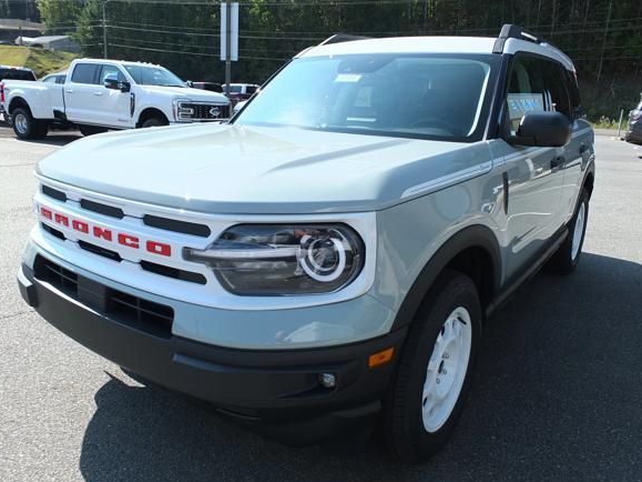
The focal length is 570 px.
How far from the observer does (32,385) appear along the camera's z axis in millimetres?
3144

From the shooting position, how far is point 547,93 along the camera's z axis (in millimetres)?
4210

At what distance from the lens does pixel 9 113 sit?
1643 cm

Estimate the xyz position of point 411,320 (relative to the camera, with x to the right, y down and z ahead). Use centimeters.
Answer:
(35, 31, 222)

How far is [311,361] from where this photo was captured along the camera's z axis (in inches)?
75.8

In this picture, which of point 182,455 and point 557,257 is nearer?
point 182,455

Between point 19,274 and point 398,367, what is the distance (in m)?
1.87

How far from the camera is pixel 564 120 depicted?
298 centimetres

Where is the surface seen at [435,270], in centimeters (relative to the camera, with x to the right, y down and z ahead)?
(46, 12, 228)

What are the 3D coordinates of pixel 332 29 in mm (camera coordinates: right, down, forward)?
(1114, -21006, 57219)

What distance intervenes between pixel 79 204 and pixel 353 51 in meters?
2.22

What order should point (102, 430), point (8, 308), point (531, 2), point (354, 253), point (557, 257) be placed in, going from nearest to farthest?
point (354, 253)
point (102, 430)
point (8, 308)
point (557, 257)
point (531, 2)

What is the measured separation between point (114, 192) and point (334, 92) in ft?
5.95

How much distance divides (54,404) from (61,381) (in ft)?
0.77

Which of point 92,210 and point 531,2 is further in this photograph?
point 531,2

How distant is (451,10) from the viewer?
56036 millimetres

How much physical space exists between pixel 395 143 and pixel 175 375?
153cm

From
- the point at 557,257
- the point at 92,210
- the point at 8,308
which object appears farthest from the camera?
the point at 557,257

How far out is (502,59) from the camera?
130 inches

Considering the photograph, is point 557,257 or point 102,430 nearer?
point 102,430

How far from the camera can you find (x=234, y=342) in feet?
6.27

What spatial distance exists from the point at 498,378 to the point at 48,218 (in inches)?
103

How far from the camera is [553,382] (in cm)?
338
